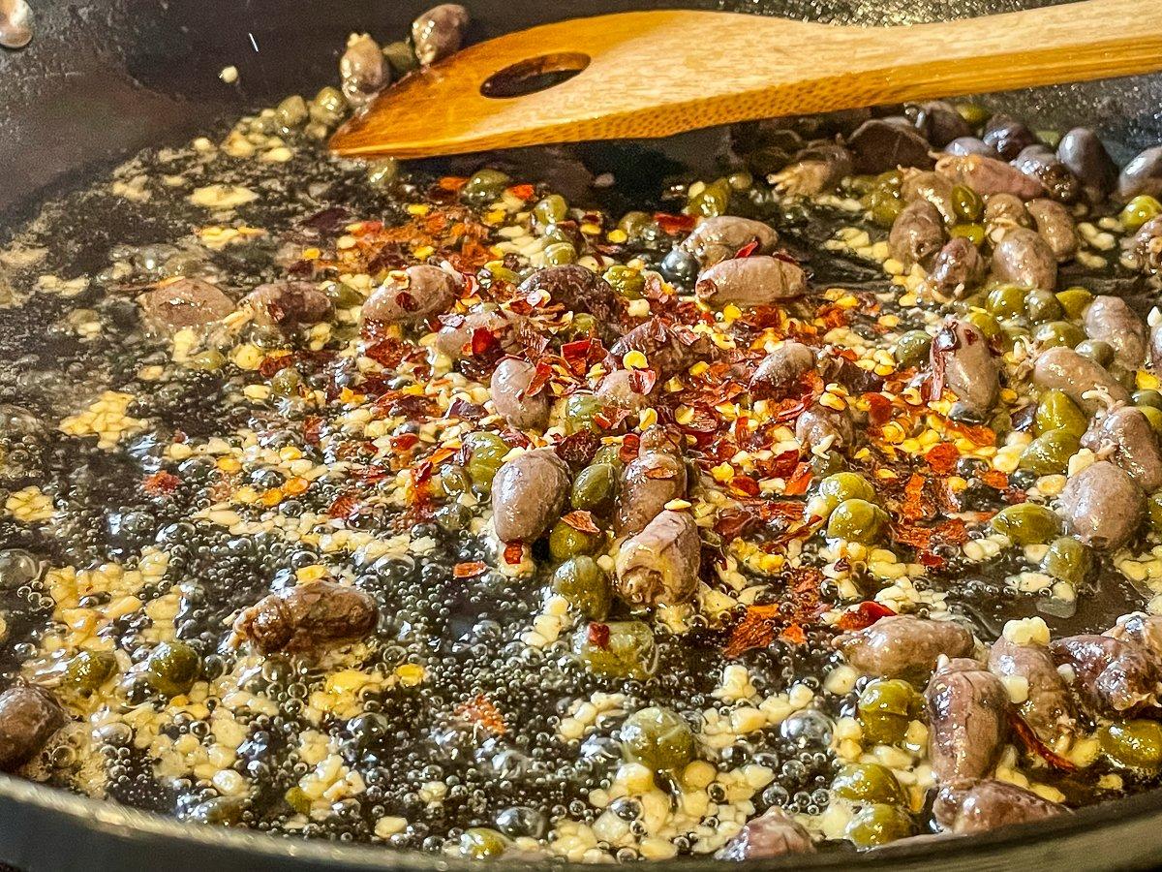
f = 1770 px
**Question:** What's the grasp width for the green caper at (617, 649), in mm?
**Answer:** 8 millimetres

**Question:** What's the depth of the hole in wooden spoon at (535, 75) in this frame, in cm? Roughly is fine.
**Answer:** 37 centimetres

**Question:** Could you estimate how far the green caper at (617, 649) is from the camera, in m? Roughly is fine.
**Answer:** 0.25 metres

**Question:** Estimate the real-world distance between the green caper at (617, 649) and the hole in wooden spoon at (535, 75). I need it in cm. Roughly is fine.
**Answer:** 15 centimetres

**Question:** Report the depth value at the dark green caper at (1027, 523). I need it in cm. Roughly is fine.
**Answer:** 27 centimetres

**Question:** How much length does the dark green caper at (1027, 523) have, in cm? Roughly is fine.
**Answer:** 1 centimetre

